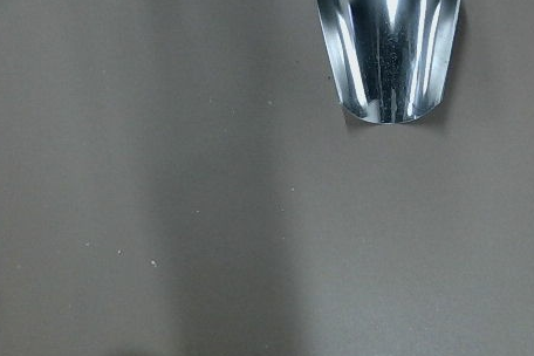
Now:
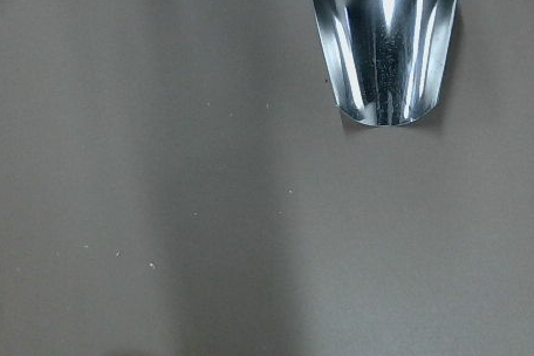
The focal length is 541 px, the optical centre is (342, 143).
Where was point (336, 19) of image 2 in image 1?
[340, 15]
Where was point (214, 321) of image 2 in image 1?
[216, 319]
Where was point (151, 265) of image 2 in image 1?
[153, 263]
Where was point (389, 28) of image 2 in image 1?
[392, 25]
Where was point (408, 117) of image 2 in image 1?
[411, 115]
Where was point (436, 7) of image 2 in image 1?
[440, 4]
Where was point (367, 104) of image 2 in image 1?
[370, 101]
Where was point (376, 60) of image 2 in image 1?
[379, 57]
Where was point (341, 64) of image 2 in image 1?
[344, 61]
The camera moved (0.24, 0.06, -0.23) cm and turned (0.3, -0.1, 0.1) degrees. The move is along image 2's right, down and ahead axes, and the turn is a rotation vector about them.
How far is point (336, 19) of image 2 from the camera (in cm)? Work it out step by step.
Match in image 1: (340, 15)
Lens distortion: small
Without the rotation = (340, 15) rotated by (-0.3, 0.1, -0.1) degrees = (341, 18)
Parallax in x = 341 - 336 = 5 px, too small to triangulate
Estimated depth: about 35.8 cm
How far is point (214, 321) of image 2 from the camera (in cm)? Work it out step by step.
Match in image 1: (216, 319)
Lens distortion: small
Without the rotation = (216, 319) rotated by (-0.3, 0.1, -0.1) degrees = (217, 322)
Parallax in x = 217 - 214 = 3 px, too small to triangulate
Estimated depth: about 38.8 cm
